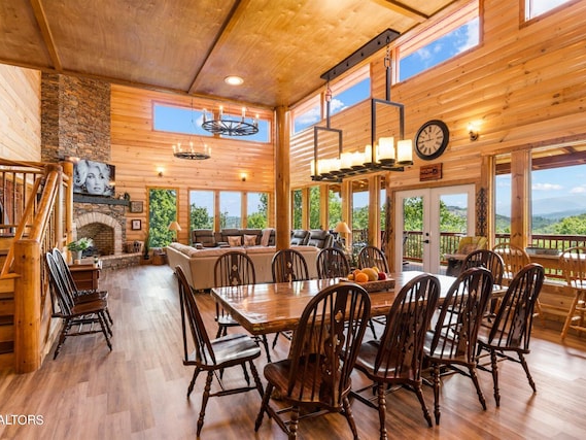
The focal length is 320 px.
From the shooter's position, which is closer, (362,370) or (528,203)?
(362,370)

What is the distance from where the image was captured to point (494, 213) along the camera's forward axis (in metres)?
5.31

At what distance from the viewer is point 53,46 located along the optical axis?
7.74ft

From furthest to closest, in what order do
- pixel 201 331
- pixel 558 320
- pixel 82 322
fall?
pixel 558 320 → pixel 82 322 → pixel 201 331

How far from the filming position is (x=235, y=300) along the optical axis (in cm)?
231

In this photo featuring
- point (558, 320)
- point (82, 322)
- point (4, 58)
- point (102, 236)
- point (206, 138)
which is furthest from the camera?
point (206, 138)

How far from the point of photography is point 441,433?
202 cm

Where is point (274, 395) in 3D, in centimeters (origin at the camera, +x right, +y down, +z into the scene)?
(-14, 127, 231)

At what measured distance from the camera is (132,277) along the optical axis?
716 cm

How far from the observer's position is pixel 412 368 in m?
1.97

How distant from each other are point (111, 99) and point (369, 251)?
948 cm

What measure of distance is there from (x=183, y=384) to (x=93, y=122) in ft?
28.9

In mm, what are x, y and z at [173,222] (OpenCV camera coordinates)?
(-3694, 62, 9646)

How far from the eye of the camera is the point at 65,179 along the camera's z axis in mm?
4679

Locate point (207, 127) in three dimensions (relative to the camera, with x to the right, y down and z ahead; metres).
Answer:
(-2.15, -2.32, 7.86)

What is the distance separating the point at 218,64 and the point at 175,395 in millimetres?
2700

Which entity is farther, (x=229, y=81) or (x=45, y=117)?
(x=45, y=117)

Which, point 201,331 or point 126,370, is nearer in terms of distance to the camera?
point 201,331

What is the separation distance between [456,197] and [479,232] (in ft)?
2.51

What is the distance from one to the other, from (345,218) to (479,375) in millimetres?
5952

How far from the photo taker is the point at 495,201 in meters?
5.31

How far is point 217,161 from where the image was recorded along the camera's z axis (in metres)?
11.1

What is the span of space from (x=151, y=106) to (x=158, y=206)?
10.7 ft
